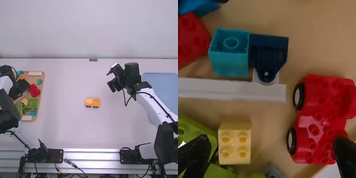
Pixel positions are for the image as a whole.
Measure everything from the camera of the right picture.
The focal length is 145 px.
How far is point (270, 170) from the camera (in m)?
0.170
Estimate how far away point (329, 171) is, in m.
0.186
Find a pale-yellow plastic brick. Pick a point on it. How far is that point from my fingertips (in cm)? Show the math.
Where the fingertips would meet: pixel (271, 142), depth ≈ 9.5 cm
Pale-yellow plastic brick: pixel (234, 144), depth ≈ 14.4 cm
Forward = object depth − fingertip depth = 14.4 − 9.5 = 4.9 cm
Right of the fingertips ≈ -3.7 cm
Down from the fingertips ≈ 2.0 cm
Distance = √(forward² + right² + down²) = √(4.9² + (-3.7)² + 2.0²) = 6.5 cm
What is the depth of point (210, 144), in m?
0.097
